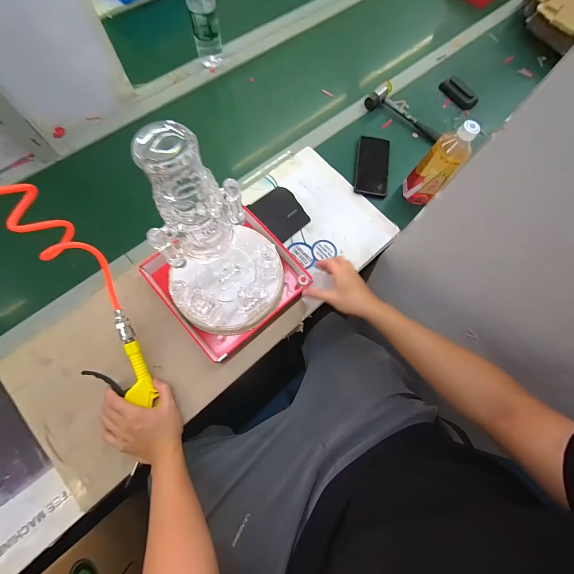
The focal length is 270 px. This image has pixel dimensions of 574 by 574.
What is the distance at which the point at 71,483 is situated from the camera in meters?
0.439

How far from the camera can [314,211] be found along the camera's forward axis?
0.628 metres

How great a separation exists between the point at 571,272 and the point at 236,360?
21.53 inches

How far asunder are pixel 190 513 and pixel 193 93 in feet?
2.829

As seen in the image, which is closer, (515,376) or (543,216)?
(543,216)

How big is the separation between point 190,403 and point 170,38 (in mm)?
1120

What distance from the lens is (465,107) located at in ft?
2.383

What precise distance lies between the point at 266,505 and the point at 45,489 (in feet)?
1.159

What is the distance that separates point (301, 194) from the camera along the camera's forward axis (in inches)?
25.06

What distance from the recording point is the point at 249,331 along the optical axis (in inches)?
20.00

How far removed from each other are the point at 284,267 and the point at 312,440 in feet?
1.048

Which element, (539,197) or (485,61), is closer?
(539,197)

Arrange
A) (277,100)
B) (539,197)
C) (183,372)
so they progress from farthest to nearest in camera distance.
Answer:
(277,100), (183,372), (539,197)

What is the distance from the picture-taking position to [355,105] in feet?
2.356

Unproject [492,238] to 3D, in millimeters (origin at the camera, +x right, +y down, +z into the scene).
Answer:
(383, -91, 511)

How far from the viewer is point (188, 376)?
0.512 meters

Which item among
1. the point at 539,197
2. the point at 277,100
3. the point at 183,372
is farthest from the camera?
the point at 277,100

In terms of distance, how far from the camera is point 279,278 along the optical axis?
0.521 metres

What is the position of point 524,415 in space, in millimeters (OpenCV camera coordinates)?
(263, 143, 303)

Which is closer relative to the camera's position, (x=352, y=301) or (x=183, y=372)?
(x=352, y=301)

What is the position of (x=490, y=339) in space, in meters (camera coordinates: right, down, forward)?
(0.415, 0.107, 0.558)

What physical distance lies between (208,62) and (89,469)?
3.160 ft

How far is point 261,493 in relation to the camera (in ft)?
1.415
